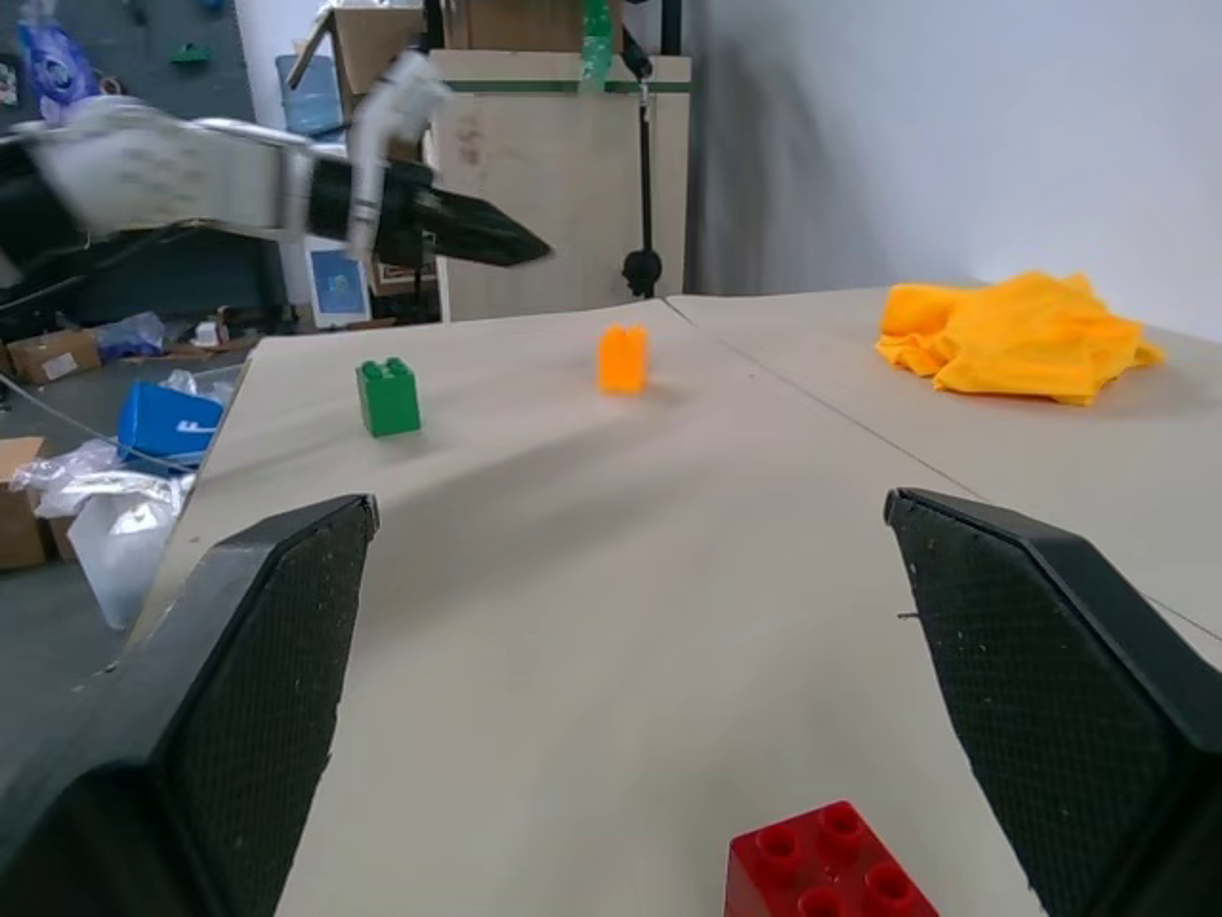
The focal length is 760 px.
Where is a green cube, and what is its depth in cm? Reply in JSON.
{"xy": [388, 383], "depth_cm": 47.9}
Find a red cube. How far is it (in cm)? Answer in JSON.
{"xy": [816, 864], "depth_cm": 15.8}
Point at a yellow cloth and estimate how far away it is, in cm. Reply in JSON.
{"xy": [1024, 335], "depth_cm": 56.5}
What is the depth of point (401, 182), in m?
0.419
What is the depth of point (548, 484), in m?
0.419
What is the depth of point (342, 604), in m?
0.089
